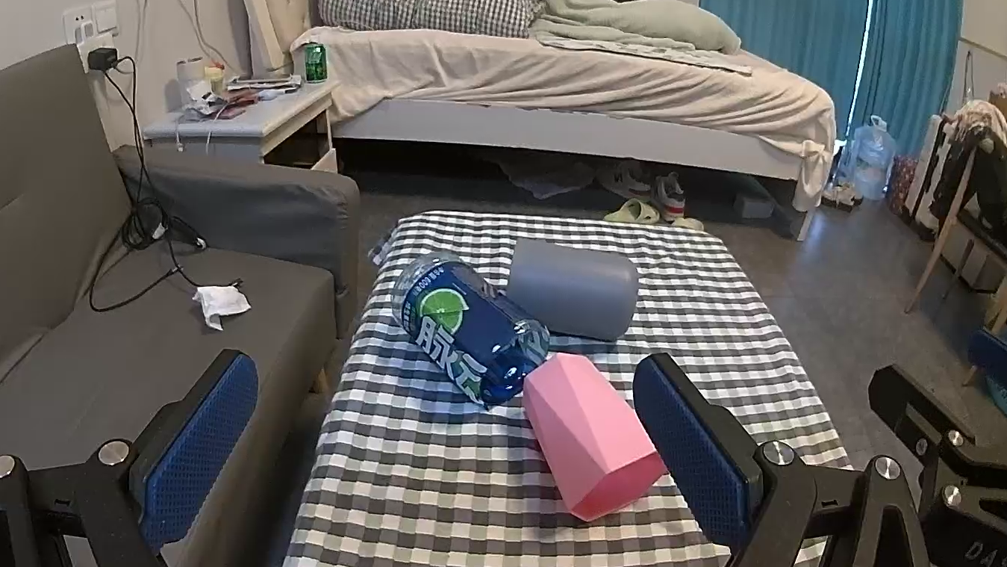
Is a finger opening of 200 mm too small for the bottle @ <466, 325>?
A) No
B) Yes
A
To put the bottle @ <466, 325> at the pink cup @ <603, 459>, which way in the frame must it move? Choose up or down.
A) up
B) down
B
